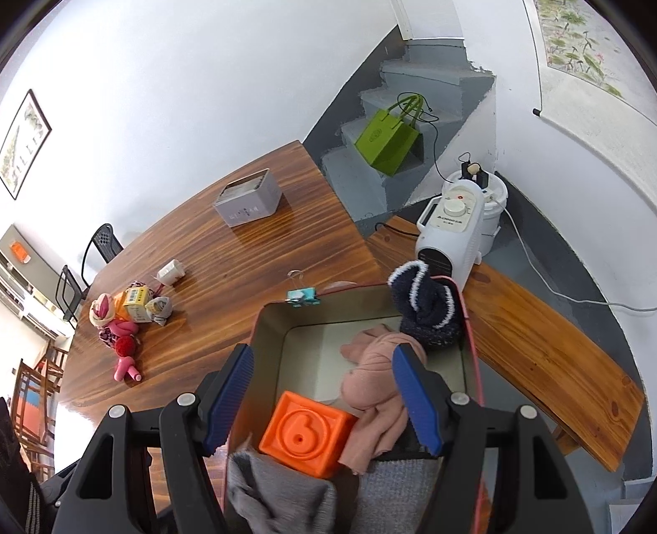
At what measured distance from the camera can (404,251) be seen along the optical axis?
699 millimetres

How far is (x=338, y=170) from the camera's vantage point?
1630 mm

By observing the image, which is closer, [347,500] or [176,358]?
[347,500]

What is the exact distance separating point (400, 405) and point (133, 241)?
971 mm

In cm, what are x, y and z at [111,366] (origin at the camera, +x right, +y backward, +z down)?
(-44.2, -35.2, 19.6)

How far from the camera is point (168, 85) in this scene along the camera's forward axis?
3.898 feet

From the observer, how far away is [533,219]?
89.5 cm

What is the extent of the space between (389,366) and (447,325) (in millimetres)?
57

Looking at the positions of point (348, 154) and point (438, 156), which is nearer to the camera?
point (438, 156)

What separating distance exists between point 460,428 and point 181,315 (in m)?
0.416

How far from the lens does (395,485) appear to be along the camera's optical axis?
0.111 metres

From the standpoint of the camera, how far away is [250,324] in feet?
0.990

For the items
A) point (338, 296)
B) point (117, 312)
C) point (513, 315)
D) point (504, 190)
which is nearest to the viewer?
point (338, 296)

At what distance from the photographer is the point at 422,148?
99.9 centimetres

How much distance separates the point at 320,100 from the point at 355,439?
192.4 centimetres

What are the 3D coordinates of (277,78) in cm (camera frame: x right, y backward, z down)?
(-33.2, -138.1, -129.4)

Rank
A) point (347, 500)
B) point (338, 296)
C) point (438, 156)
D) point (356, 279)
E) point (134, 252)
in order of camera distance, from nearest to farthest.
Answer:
point (347, 500), point (338, 296), point (356, 279), point (134, 252), point (438, 156)

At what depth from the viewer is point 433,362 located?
200mm

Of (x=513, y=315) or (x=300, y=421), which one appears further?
(x=513, y=315)

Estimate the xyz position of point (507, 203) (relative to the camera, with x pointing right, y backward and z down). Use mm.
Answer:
(935, -1076, -345)

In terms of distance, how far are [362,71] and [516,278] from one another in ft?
5.341

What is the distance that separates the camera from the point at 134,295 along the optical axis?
36.1 centimetres

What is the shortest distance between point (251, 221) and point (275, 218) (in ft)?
0.188
